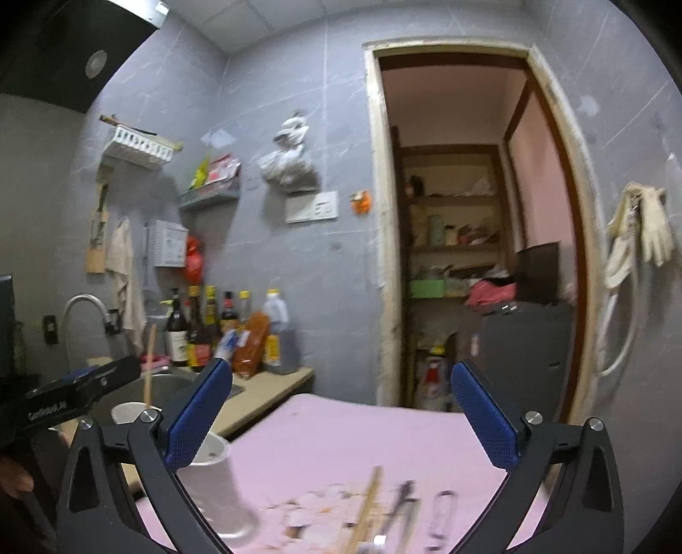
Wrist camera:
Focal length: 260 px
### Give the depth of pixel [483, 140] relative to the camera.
About 165.5 cm

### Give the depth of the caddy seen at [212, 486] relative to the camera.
About 16.0 cm

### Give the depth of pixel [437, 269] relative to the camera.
About 183.5 cm

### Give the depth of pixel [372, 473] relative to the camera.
About 30.0 cm

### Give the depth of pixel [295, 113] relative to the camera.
About 82.3 cm

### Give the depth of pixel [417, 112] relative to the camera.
About 179.1 cm

